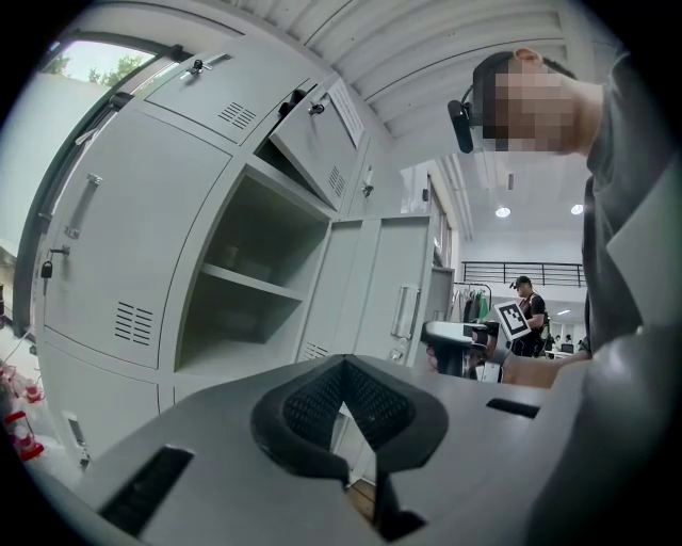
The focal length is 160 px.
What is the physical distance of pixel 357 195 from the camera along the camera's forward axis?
0.493m

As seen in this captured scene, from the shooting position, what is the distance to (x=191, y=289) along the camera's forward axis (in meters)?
0.227

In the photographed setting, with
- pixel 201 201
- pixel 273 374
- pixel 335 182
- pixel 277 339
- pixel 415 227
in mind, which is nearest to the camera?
pixel 273 374

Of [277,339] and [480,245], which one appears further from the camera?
[480,245]

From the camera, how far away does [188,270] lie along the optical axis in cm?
21.4

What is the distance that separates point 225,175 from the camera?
0.244 metres

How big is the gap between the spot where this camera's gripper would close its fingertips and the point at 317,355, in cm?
27.9

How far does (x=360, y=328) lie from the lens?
1.031 feet

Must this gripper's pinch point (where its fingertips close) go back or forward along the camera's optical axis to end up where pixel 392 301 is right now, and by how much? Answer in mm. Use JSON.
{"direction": "forward", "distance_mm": 192}

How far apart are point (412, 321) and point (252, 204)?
1.714 feet

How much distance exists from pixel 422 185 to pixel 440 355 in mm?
2730

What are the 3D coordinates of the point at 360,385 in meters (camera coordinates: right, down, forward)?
(0.013, 0.068, 0.085)

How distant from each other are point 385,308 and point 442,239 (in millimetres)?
5309

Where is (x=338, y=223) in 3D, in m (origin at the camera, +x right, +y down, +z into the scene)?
(-0.002, -0.135, 0.426)

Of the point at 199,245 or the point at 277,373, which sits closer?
the point at 277,373

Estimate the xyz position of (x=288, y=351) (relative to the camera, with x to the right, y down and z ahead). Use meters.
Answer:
(-0.147, 0.228, 0.431)

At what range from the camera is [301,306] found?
0.435m

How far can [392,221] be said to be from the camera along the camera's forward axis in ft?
1.132

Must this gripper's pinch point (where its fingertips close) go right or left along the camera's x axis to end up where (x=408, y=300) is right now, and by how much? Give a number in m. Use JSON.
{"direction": "right", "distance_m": 0.123}

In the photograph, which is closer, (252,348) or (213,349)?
(213,349)

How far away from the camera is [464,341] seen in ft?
0.634

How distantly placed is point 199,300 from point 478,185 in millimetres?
5789

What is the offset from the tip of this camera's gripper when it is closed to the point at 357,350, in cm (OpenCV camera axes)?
(2.9, 10.2, 19.4)

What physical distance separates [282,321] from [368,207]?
47.3cm

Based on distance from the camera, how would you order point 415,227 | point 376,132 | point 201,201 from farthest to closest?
point 376,132 → point 415,227 → point 201,201

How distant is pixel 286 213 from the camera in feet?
1.467

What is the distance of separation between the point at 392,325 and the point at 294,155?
38.6cm
